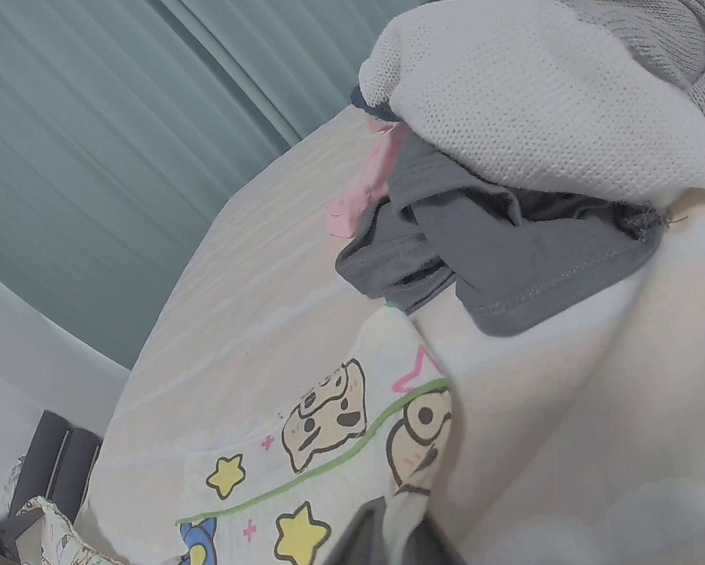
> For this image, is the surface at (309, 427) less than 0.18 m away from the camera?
Yes.
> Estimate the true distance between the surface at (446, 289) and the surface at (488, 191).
44 mm
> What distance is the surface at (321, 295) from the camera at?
About 188 mm.
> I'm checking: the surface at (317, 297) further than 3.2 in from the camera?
Yes.
